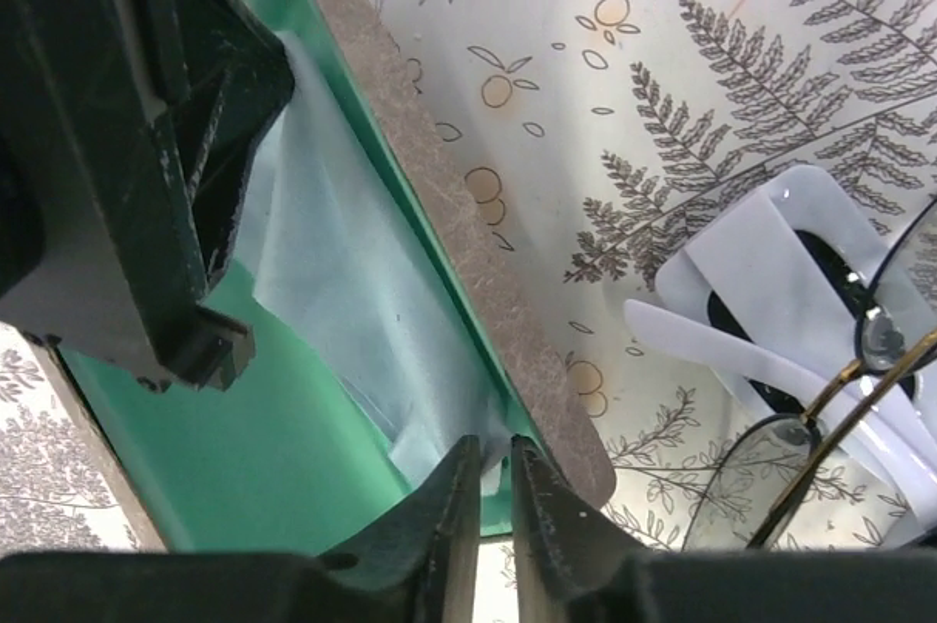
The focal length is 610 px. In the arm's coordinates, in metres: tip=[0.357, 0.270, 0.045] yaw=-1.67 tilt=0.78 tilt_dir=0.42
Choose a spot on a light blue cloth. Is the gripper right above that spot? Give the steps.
Light blue cloth: pixel (422, 366)
Where the gripper would land: (498, 450)
Error right in the image: about -0.016 m
Error up in the image: about 0.022 m
Image right, in the arm's axes = (cos(yaw), sin(yaw)) = (cos(-1.67), sin(-1.67)) = (-0.099, -0.995)
Image up, in the arm's axes = (-sin(yaw), cos(yaw)) = (0.995, -0.099)
Move = error right * image right + error up * image up = -0.016 * (-0.099, -0.995) + 0.022 * (0.995, -0.099) = (0.023, 0.014) m
Goal = tip + move = (0.357, 0.270) + (0.023, 0.014) = (0.380, 0.284) m
Length of the move = sqrt(0.023^2 + 0.014^2) = 0.027 m
Lined up (within 0.02 m)? 0.027 >= 0.02, so no
